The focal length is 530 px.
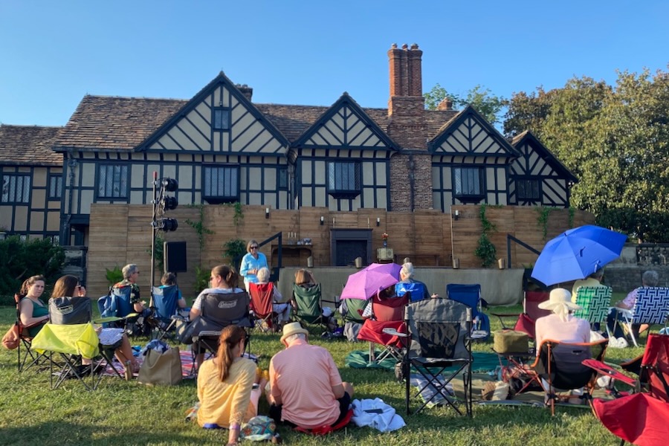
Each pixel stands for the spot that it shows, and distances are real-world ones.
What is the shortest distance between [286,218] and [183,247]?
3.56 meters

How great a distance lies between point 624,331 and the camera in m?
7.84

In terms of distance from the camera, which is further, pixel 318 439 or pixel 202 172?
pixel 202 172

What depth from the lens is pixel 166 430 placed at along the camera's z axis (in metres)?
3.96

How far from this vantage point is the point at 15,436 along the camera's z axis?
388 centimetres

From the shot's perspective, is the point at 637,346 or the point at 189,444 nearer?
the point at 189,444

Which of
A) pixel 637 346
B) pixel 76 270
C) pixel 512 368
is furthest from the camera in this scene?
pixel 76 270

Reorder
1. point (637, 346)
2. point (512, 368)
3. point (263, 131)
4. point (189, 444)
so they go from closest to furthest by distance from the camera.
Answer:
point (189, 444) → point (512, 368) → point (637, 346) → point (263, 131)

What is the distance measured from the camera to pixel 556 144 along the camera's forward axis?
86.1 ft

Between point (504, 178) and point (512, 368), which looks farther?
point (504, 178)

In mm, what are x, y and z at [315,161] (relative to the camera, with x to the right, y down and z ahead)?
(-676, -2186, 18766)

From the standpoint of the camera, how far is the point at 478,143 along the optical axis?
66.7 ft

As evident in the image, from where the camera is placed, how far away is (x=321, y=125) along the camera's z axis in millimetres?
18750

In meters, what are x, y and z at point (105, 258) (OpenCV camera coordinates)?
(-6.38, 0.98, 14.64)

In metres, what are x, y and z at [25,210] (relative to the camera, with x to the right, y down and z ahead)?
(-12.68, -0.50, 21.61)

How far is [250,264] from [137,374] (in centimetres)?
366

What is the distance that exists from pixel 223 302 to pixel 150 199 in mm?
14100

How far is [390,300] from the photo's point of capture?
6711mm

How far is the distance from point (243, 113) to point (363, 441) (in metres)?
16.4

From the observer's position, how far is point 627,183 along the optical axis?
21672 millimetres

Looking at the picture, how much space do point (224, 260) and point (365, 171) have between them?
6.52 meters

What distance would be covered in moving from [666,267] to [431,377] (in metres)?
16.0

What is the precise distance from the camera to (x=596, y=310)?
652 centimetres
